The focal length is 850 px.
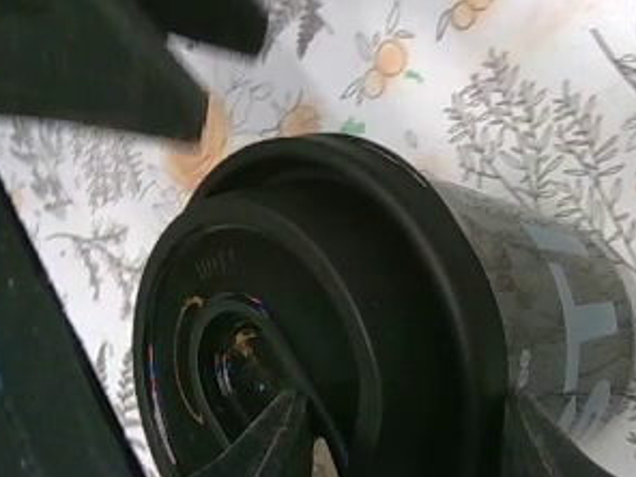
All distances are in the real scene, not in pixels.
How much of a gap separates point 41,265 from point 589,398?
308 millimetres

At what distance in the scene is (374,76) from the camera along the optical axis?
0.28m

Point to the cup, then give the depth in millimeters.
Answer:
(355, 334), 130 millimeters

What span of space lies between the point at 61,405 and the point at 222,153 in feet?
0.51

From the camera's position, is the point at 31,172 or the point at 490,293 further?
the point at 31,172

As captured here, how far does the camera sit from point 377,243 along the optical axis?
0.456ft

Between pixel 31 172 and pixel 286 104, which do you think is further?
pixel 31 172

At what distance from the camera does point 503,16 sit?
0.25 meters

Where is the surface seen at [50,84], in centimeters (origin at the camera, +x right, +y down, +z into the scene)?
(-5.1, -2.9, 17.1)

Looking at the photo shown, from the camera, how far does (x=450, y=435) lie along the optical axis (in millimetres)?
135

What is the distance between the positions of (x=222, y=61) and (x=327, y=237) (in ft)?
0.69

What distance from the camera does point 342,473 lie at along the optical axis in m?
0.13

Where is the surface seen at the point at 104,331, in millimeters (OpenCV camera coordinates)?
(-93, 41, 381)

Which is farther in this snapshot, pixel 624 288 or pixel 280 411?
pixel 624 288

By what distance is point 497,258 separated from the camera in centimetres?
15.7

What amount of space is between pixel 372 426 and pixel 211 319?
44mm

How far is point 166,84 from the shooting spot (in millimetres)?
169

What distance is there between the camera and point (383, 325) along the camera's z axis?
13.1 cm
